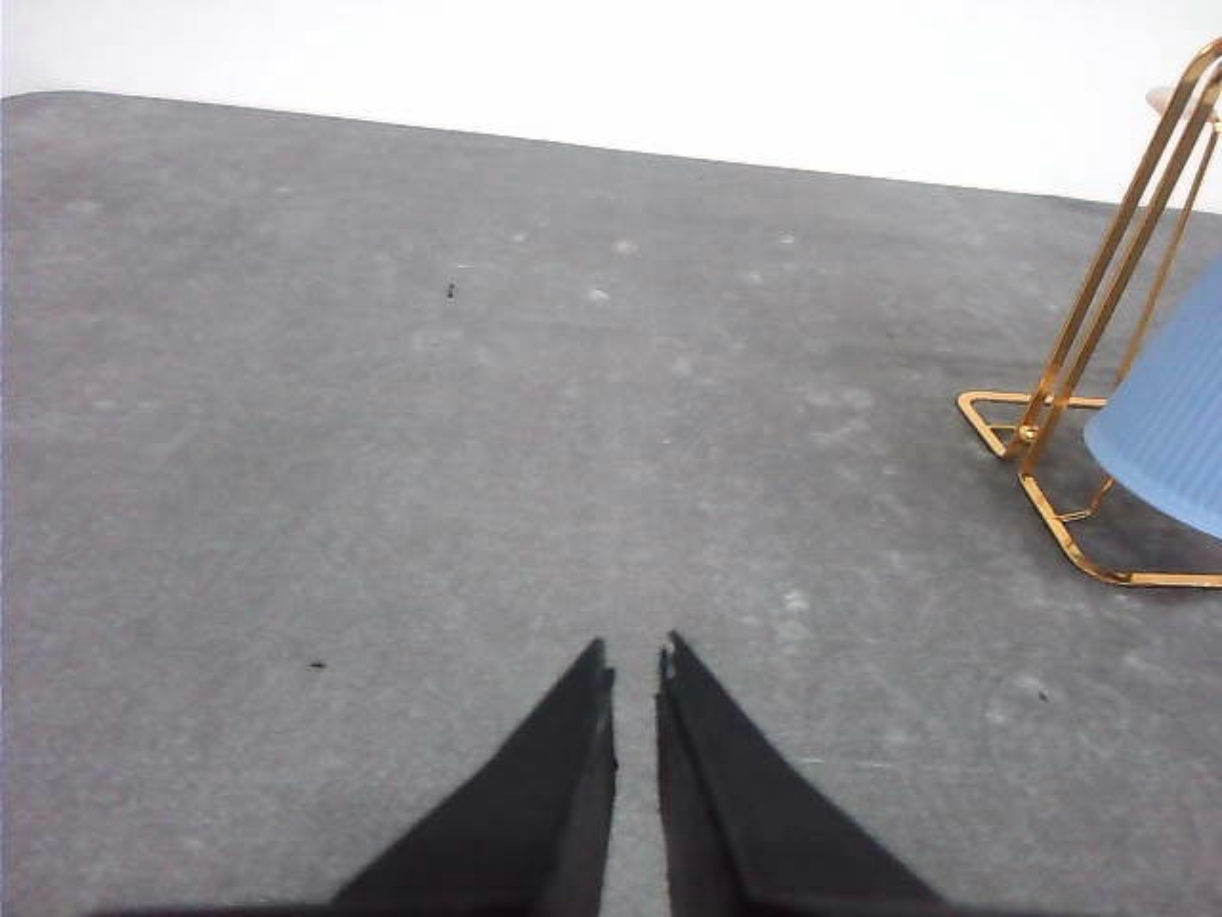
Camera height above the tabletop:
0.20 m
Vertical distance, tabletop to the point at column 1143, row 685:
0.00 m
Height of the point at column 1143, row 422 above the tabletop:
0.06 m
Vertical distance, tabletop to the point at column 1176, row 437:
0.07 m
